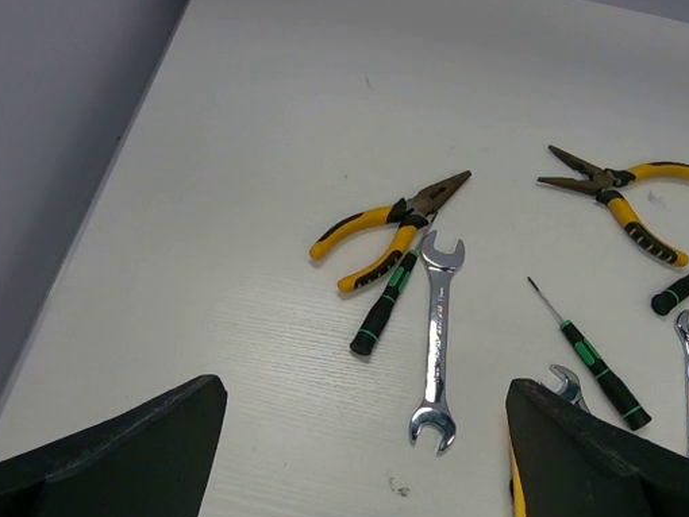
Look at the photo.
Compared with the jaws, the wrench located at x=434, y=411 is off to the right.
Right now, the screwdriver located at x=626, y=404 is twelve inches from the gripper tips.
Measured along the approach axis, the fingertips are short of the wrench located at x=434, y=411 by five inches.
